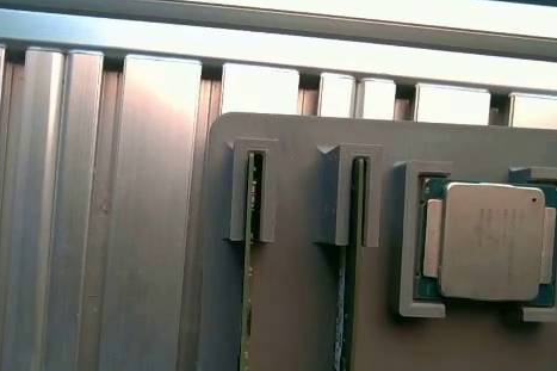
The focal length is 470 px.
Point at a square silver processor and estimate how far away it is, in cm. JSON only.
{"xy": [490, 257], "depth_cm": 17.1}
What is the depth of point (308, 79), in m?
0.194
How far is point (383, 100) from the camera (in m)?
0.193
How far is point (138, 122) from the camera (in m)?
0.191
